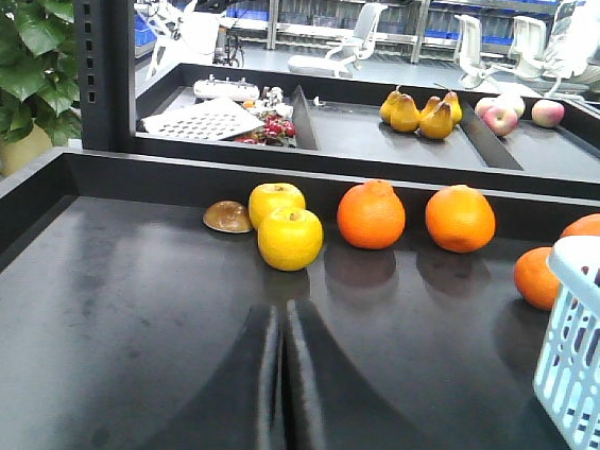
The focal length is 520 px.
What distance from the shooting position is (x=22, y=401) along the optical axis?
0.425 metres

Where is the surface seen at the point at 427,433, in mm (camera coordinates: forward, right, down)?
(455, 107, 176)

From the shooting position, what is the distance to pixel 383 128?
134.2cm

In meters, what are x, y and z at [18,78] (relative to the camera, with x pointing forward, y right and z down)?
(1.921, -1.054, -0.552)

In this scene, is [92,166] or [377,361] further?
[92,166]

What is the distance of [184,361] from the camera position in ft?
1.622

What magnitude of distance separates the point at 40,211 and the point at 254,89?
0.778 metres

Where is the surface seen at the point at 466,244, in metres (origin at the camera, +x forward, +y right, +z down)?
(0.734, 0.230, 0.027)

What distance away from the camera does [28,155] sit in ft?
7.104

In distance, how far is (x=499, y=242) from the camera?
819mm

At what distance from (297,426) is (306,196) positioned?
718 mm

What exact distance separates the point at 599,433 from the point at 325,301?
0.293 m

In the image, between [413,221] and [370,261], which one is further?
[413,221]

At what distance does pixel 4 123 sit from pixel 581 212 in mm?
2062

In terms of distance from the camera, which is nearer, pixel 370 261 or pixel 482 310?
pixel 482 310

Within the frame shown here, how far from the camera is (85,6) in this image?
71.8 cm

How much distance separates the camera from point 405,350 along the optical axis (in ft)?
1.816

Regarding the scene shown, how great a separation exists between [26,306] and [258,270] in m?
0.264

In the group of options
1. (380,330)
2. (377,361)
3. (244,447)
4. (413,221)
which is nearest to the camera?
(244,447)

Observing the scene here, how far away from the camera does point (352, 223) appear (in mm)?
721

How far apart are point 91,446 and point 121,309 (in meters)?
0.177

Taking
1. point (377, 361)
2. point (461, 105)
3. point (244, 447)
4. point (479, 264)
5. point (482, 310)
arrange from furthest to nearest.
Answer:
point (461, 105)
point (479, 264)
point (482, 310)
point (377, 361)
point (244, 447)

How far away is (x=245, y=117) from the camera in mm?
1118
